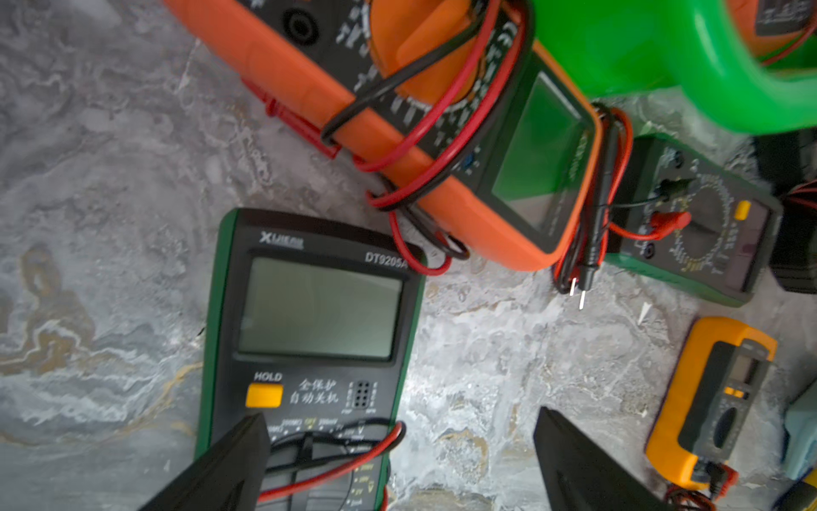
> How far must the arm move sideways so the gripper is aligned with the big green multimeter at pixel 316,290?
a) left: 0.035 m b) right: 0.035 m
a
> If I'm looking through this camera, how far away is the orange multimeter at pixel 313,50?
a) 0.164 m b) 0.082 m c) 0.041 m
b
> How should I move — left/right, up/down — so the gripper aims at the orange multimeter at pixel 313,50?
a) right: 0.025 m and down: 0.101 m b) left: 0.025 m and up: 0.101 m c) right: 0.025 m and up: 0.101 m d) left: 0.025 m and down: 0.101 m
b
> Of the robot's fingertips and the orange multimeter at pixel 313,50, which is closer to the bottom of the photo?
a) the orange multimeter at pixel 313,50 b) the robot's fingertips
b
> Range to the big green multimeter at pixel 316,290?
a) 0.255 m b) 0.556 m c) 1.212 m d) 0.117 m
d
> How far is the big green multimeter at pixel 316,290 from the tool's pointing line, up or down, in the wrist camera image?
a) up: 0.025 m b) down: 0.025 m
a
